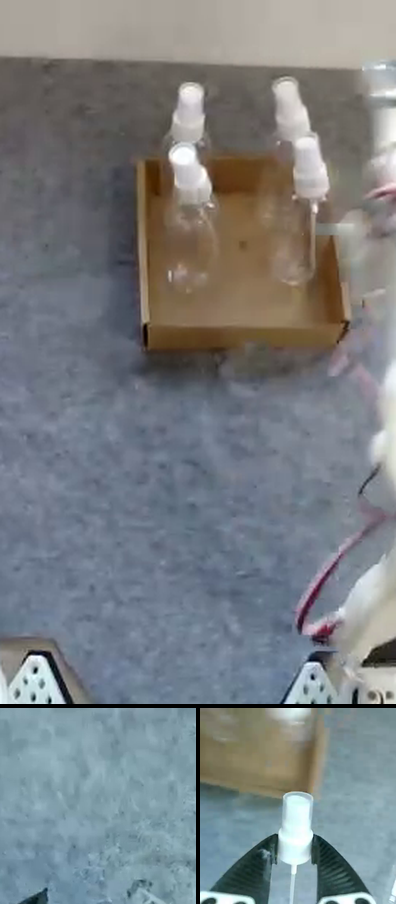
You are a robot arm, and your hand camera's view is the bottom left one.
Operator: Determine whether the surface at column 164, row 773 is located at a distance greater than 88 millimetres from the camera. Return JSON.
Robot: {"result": true}
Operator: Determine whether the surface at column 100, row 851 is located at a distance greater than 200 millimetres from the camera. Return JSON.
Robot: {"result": false}
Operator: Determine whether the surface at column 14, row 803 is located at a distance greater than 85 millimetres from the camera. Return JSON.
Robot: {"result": true}
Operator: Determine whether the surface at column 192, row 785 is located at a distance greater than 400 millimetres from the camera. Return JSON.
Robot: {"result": false}
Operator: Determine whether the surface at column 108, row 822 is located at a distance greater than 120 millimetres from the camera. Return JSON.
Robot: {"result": true}
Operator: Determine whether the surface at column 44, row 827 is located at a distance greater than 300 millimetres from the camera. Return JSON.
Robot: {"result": false}
